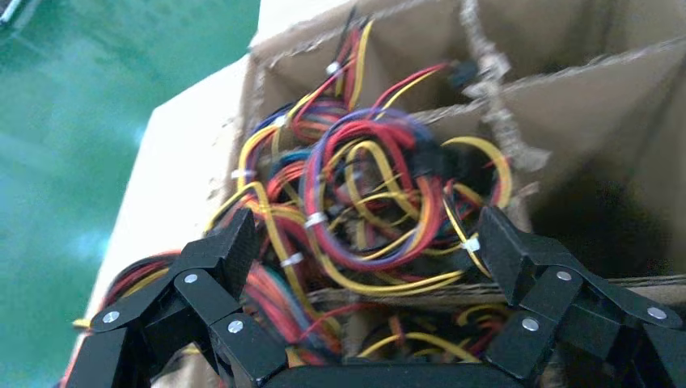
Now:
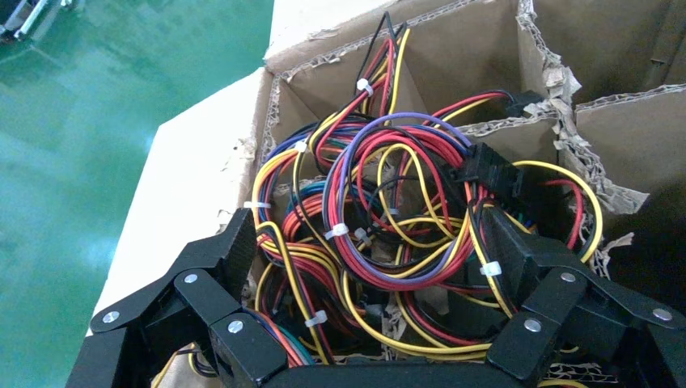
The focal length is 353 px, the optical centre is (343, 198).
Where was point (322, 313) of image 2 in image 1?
[296, 255]
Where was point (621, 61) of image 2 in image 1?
[559, 50]
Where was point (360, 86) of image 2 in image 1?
[330, 71]
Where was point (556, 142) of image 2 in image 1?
[483, 117]
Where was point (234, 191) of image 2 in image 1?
[223, 163]
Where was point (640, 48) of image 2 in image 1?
[573, 39]
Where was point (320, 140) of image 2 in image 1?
[296, 116]
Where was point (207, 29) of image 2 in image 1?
[195, 19]
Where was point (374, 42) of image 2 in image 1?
[345, 32]
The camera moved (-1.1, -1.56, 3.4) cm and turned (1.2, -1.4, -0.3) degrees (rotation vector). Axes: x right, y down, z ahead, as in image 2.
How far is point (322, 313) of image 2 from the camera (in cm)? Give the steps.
In image 1: (296, 255)
Lens distortion: small
Without the rotation = (296, 255) rotated by (-1.2, 1.4, 0.3) degrees = (304, 262)
Disparity in y = 262 − 313 = -51 px
Pixels from centre = 262 − 198 = 64 px
Depth = (focal length × move down − pixels from centre × move ahead) / disparity = (353 × (-1.56) − 64 × 3.4) / (-51) = (-550.68 − 217.6) / (-51) = -768.28 / (-51) = 15.1 cm
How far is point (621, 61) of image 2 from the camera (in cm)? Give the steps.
In image 1: (559, 50)
Lens distortion: small
Without the rotation = (559, 50) rotated by (-1.2, 1.4, 0.3) degrees = (570, 58)
Disparity in x = 570 − 621 = -51 px
Pixels from centre = 570 − 343 = 227 px
Depth = (focal length × move right − pixels from centre × move ahead) / disparity = (353 × (-1.1) − 227 × 3.4) / (-51) = (-388.3 − 771.8) / (-51) = -1160.1 / (-51) = 22.7 cm
